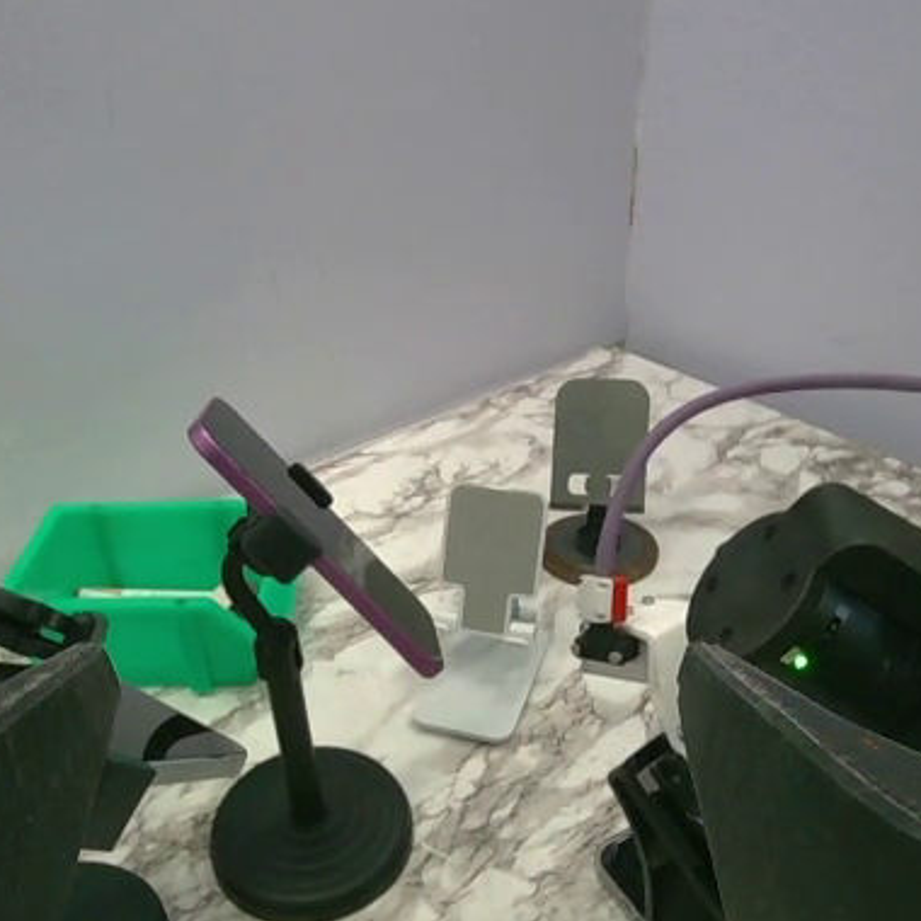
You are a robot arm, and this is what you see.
To tow the purple phone toward the nearer side edge of the picture, do you pull it right?
No
If the gripper moved sideways into the purple phone, which side of the gripper, right or left, would lead into the contact, as the camera sees it?
Left
